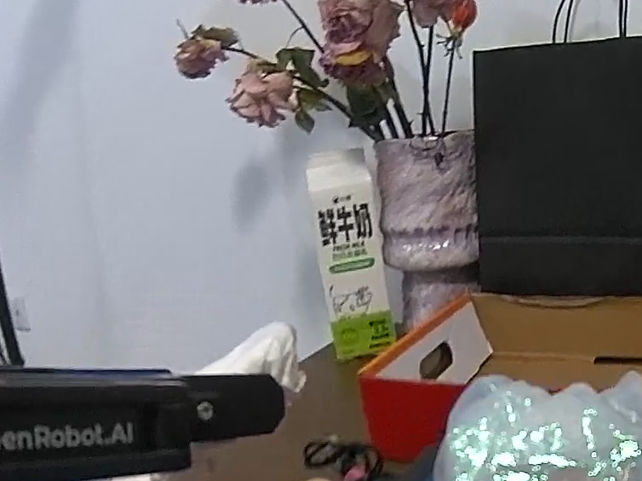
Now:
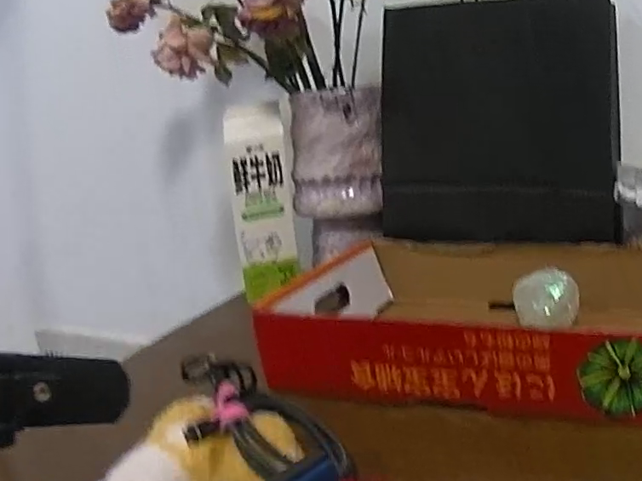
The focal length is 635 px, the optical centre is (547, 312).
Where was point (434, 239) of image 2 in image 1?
[534, 291]
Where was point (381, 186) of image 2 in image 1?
[477, 237]
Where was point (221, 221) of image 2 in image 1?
[304, 273]
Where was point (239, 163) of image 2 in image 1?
[326, 214]
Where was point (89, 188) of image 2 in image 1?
[159, 234]
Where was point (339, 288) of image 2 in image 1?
[441, 345]
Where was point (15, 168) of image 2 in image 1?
[80, 212]
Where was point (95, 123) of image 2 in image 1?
[164, 168]
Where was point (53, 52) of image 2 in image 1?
[116, 96]
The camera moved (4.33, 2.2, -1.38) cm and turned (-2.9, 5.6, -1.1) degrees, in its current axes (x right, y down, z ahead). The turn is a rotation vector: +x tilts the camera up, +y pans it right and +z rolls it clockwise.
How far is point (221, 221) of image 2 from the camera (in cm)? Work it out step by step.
In image 1: (304, 273)
Lens distortion: too large to triangulate
Estimated depth ≈ 86.3 cm
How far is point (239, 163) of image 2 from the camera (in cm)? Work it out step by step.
In image 1: (326, 214)
Lens distortion: too large to triangulate
Estimated depth ≈ 63.6 cm
